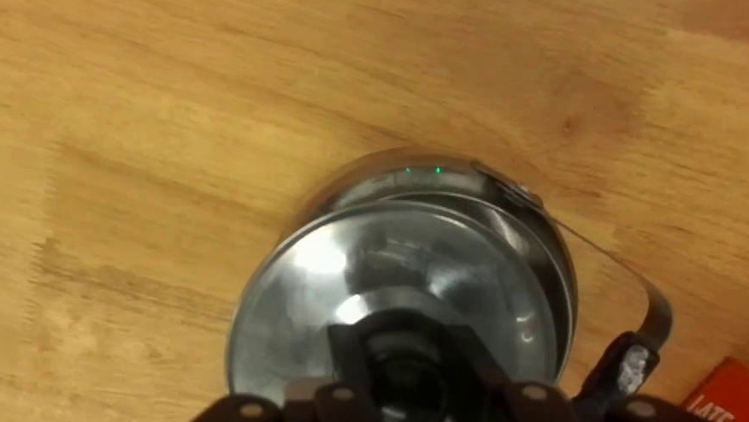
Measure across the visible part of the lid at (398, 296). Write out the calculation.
Physical size ≈ 8.6 cm
Opposite edges: (238, 309), (539, 286)
Size in the image = √((539 - 238)² + (309 - 286)²) = 302 px
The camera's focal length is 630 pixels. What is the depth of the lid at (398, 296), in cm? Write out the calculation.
Depth = focal length · physical size / size in the image = 630 · 8.6 / 302 = 17.9 cm
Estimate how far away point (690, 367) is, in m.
0.284
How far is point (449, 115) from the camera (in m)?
0.260
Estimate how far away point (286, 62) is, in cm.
25.9
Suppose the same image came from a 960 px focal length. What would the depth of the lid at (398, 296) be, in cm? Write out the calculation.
Depth = focal length · physical size / size in the image = 960 · 8.6 / 302 = 27.3 cm
